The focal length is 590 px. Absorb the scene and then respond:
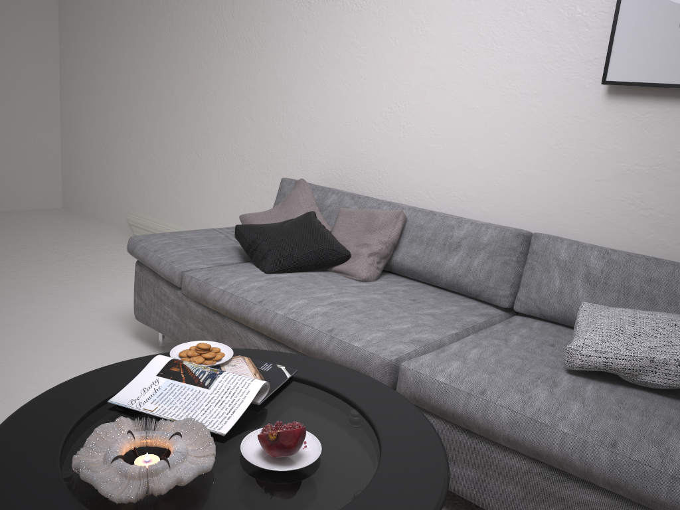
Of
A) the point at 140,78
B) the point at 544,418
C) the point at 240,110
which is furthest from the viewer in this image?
the point at 140,78

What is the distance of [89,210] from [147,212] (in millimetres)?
961

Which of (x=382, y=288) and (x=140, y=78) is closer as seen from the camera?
(x=382, y=288)

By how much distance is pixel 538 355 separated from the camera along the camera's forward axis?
188 cm

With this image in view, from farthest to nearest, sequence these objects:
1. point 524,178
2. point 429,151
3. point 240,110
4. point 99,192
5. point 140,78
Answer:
point 99,192
point 140,78
point 240,110
point 429,151
point 524,178

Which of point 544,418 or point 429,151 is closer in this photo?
point 544,418

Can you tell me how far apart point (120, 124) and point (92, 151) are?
0.53 metres

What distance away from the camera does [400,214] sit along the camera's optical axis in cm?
263

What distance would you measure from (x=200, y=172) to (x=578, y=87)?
8.76ft

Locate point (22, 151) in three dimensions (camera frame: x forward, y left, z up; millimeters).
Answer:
(5222, 3024, 928)

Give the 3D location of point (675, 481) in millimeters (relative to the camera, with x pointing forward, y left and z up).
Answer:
(1306, -693, -502)

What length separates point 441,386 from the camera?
1671 millimetres

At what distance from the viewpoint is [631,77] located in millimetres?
2260

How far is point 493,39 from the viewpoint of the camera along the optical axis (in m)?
2.67

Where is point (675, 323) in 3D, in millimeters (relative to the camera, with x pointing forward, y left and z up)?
(1758, -933, -203)

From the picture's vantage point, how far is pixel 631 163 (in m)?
2.36

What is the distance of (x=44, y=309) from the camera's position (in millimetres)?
3061

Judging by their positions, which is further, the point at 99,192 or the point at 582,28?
the point at 99,192

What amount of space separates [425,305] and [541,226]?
727 millimetres

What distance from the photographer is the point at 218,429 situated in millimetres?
1267

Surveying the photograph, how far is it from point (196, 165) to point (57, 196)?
2.17m

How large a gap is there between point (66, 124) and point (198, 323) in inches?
152

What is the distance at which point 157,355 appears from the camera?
1.49 m
